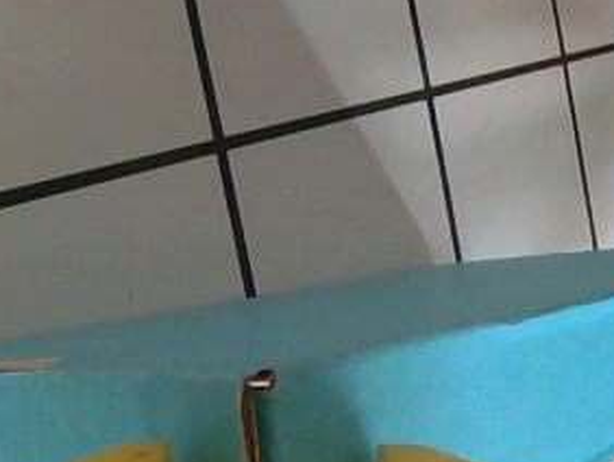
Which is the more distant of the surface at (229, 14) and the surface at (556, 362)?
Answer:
The surface at (229, 14), it's more distant.
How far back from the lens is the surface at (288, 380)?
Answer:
The camera is 9.1 cm from the surface at (288, 380).
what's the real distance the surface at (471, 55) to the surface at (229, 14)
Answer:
roughly 12.0 cm
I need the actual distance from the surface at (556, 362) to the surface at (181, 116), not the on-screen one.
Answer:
13.8 cm or so.
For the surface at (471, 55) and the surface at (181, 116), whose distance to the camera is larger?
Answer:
the surface at (471, 55)
